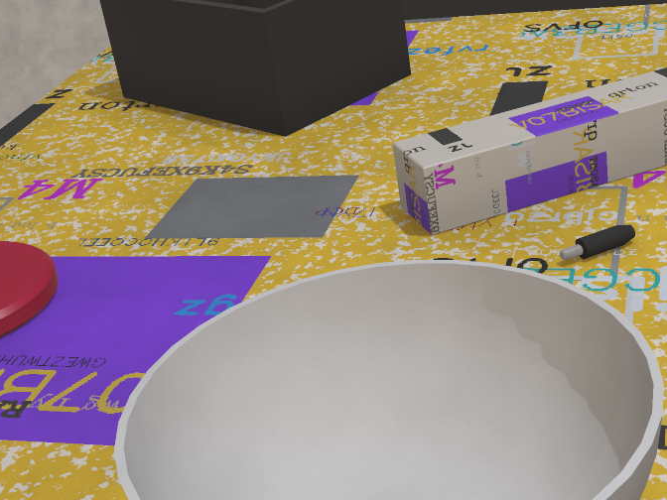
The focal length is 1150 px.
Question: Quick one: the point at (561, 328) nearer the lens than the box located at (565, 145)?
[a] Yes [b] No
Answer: a

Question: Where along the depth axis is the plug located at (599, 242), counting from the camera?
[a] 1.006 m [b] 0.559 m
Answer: b

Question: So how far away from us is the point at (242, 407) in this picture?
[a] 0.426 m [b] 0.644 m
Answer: a

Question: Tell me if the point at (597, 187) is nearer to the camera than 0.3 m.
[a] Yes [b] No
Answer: b

